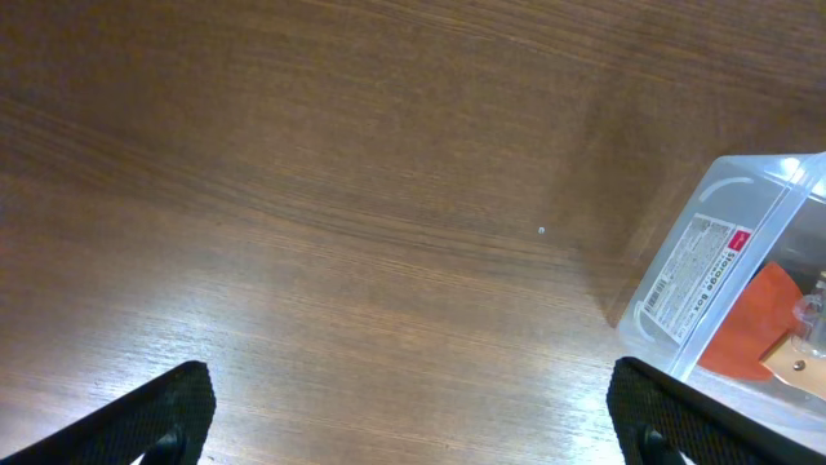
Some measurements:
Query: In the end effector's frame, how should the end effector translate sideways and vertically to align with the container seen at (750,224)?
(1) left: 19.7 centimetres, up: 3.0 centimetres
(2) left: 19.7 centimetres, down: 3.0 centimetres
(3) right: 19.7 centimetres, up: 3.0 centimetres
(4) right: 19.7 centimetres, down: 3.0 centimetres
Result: (4) right: 19.7 centimetres, down: 3.0 centimetres
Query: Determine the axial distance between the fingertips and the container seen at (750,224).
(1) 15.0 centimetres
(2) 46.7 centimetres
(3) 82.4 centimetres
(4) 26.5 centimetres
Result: (1) 15.0 centimetres
